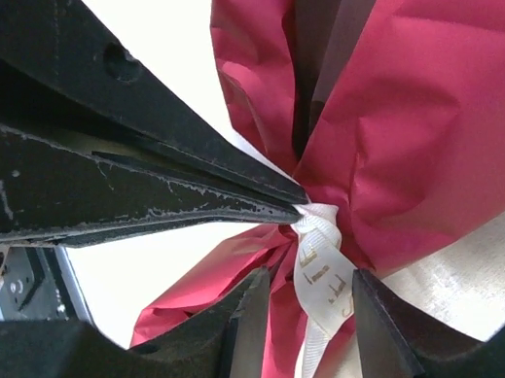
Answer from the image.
In the left-right direction, the cream ribbon is displaced from the claw by 0.005 m right.
The distance from the camera to the cream ribbon is 0.152 m.
